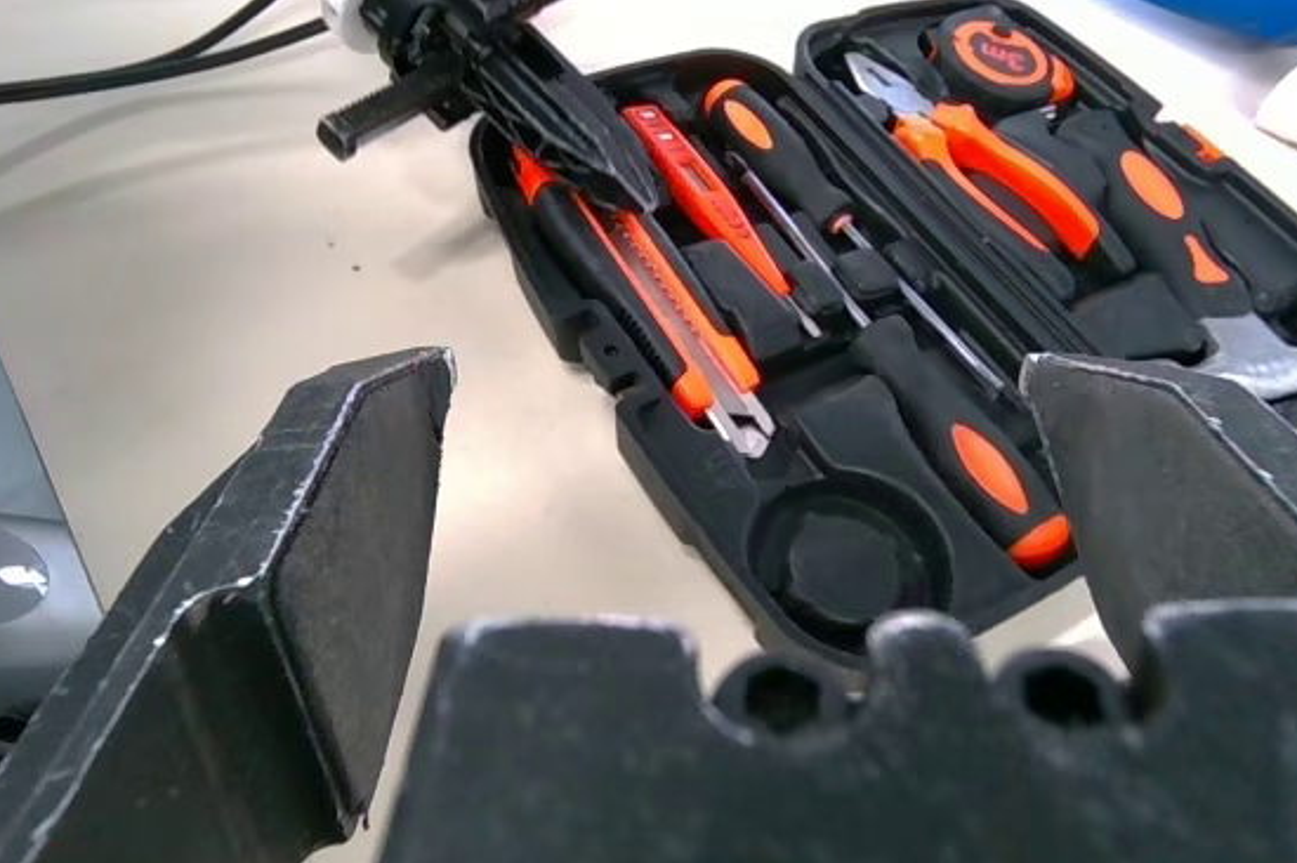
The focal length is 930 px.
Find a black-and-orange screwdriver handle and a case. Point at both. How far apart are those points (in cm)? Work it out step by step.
Black-and-orange screwdriver handle: pixel (1012, 503), depth ≈ 27.1 cm
Case: pixel (835, 531), depth ≈ 26.6 cm
Offset in the image plane ≈ 5.4 cm
Depth offset = 27.1 − 26.6 = 0.5 cm
Straight-line distance = √(offset in the image plane² + depth offset²) = √(5.4² + 0.5²) = 5.4 cm
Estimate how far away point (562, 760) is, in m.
0.05
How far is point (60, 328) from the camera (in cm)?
29.2
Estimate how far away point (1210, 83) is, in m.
0.45
